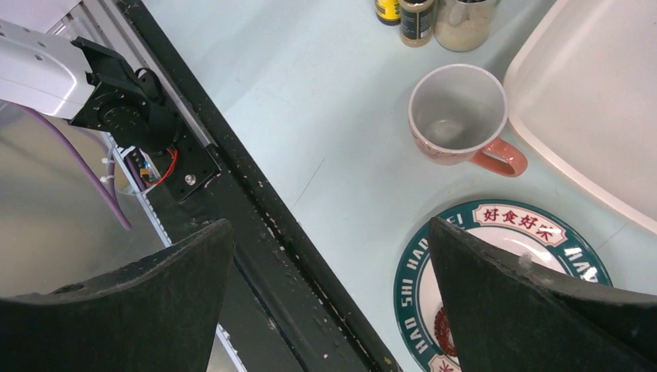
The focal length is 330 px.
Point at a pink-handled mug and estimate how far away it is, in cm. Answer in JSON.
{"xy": [457, 105], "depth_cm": 33.8}
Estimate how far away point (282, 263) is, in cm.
39.7
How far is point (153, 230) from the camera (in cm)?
44.3
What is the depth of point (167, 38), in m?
0.51
